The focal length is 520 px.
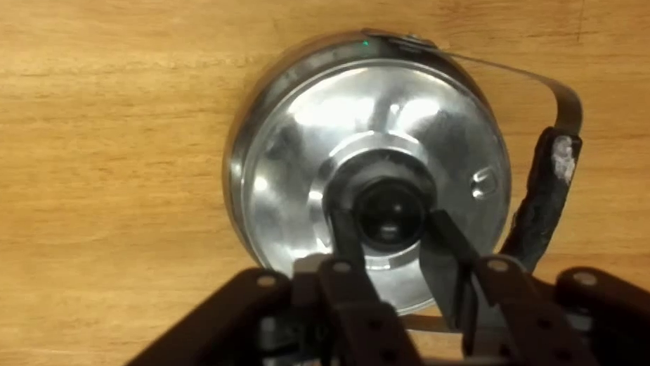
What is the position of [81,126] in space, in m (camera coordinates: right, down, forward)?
(-0.116, -0.027, 0.242)

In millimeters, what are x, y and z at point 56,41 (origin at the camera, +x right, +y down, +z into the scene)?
(-122, -64, 229)

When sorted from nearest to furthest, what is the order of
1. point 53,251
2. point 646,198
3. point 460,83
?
point 460,83 → point 53,251 → point 646,198

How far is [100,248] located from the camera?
26.3cm

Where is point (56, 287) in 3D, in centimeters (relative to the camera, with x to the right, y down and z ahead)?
(-14.2, 5.5, 26.7)

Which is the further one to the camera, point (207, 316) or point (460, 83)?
point (460, 83)

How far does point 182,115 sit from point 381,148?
0.117 m

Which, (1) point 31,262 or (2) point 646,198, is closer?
(1) point 31,262

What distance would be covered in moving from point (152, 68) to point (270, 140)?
3.82 inches

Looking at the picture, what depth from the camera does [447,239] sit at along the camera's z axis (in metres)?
0.147

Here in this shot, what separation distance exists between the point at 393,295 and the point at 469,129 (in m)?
0.064

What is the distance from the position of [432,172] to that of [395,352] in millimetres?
95

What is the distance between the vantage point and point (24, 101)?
23.6cm

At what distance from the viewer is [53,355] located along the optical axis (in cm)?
27.9

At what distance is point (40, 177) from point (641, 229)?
0.317 metres

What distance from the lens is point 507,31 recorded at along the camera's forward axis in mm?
250

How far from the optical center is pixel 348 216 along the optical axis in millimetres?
161

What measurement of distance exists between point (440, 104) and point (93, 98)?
0.162 metres

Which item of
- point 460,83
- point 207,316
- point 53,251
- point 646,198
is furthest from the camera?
point 646,198

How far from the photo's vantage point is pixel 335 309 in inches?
4.18

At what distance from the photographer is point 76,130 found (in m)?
0.243

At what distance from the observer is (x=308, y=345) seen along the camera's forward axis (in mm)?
121

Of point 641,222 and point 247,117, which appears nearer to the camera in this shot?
point 247,117
